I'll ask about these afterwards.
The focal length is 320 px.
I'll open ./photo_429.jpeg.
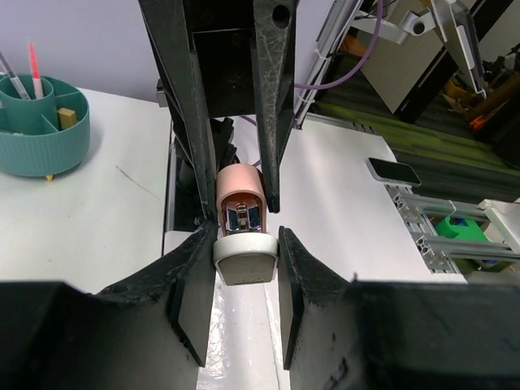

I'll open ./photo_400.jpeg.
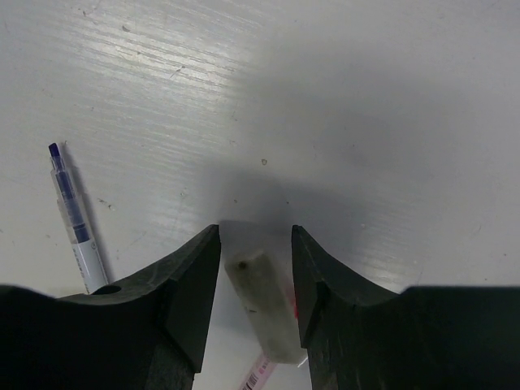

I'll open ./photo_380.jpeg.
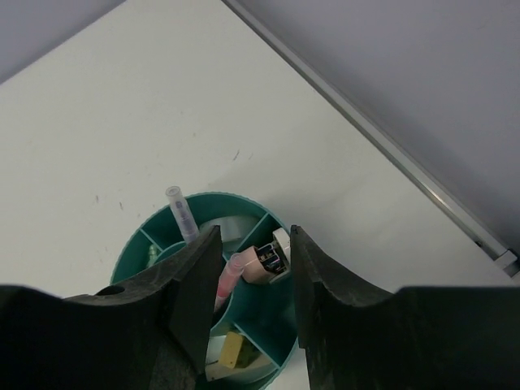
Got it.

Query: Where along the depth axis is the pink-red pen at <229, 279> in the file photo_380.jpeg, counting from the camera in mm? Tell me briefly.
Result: About 197 mm.
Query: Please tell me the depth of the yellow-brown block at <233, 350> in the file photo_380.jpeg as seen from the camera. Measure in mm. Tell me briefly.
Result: Maybe 220 mm.
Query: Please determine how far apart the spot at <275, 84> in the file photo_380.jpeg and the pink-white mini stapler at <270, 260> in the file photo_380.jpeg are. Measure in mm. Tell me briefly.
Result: I'd say 252 mm.
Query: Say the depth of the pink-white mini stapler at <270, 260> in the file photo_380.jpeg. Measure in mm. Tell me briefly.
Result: The camera is 215 mm from the pink-white mini stapler at <270, 260> in the file photo_380.jpeg.
